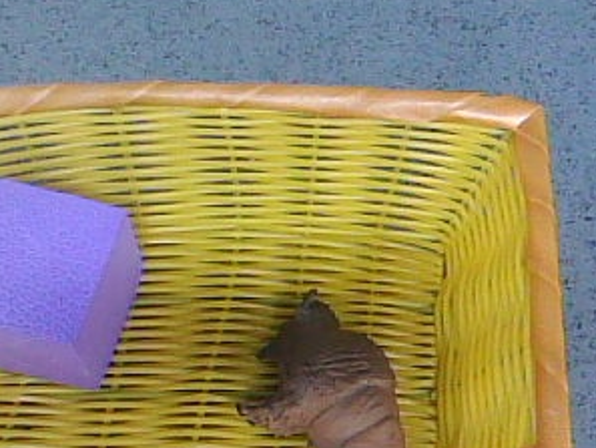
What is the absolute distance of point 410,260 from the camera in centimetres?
43.9

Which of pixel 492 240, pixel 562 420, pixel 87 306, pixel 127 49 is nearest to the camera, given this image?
pixel 562 420

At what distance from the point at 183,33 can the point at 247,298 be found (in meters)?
0.165

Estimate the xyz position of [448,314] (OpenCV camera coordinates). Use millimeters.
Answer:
(64, 38, 418)

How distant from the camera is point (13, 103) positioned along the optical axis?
0.424m

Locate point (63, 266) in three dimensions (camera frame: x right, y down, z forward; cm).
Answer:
(-9.0, 1.6, 38.0)

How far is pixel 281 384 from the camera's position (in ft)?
1.286

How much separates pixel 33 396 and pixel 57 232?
77 millimetres

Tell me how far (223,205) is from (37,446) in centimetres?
13.1

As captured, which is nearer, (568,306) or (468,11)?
(568,306)

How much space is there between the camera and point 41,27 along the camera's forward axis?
532mm

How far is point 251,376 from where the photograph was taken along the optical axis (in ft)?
1.361

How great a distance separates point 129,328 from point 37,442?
2.40 inches

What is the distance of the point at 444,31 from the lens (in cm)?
51.8

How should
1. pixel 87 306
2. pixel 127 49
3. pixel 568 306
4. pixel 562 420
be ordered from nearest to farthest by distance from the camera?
pixel 562 420
pixel 87 306
pixel 568 306
pixel 127 49

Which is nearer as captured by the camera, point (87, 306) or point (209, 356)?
point (87, 306)

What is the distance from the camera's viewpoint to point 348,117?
42.1 cm

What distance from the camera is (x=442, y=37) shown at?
51.6cm

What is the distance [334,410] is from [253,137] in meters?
0.124

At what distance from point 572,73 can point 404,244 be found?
13.5 cm

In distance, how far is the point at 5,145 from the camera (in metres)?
0.430

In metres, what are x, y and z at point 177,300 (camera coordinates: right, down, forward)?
(-0.053, 0.034, 0.434)
